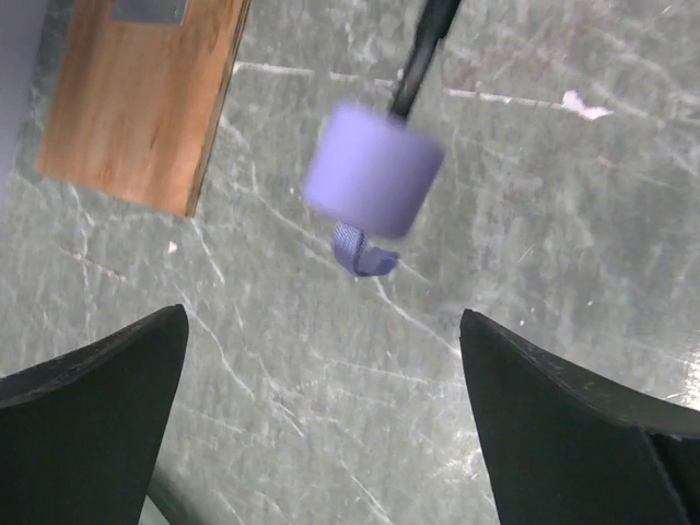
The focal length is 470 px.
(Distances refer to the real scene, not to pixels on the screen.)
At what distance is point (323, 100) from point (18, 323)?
1.409 feet

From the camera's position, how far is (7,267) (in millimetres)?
536

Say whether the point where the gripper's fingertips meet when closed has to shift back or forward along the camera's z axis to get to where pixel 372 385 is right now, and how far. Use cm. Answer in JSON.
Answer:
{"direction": "forward", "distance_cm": 21.4}

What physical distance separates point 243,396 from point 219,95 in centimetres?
27.0

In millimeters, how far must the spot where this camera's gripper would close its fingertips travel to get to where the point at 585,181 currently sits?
246

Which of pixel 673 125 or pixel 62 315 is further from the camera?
pixel 62 315

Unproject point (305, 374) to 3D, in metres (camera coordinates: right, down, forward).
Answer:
(-0.036, 0.092, 0.385)

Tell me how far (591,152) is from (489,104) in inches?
3.05

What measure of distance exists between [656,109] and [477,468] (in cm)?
26.7

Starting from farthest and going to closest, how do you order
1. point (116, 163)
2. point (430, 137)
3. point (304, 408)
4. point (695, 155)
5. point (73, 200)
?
1. point (73, 200)
2. point (116, 163)
3. point (304, 408)
4. point (430, 137)
5. point (695, 155)

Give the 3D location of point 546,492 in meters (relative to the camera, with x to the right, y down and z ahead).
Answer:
(0.036, 0.043, 0.087)

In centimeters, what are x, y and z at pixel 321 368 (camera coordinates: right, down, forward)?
(-2.4, 8.5, 38.0)

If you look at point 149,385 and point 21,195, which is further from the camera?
point 21,195

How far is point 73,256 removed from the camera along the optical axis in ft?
1.627

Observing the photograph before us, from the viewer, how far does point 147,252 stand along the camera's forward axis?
1.499ft

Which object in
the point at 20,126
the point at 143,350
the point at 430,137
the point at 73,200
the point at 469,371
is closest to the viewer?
the point at 143,350

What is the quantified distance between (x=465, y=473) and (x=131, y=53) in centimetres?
48.4

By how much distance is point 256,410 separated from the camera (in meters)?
0.400

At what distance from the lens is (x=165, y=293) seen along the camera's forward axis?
44.5 centimetres

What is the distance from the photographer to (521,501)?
0.099 metres

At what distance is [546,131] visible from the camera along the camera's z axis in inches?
12.88

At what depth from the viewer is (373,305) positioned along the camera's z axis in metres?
0.367

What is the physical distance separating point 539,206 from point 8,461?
1.056 ft

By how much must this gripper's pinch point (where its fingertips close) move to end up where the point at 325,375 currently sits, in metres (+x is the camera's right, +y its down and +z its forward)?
(-0.011, 0.072, 0.230)

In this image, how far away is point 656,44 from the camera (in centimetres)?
30.5

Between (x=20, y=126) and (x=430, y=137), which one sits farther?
(x=20, y=126)

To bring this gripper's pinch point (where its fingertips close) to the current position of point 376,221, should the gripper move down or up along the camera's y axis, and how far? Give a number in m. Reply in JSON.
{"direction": "up", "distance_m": 0.027}
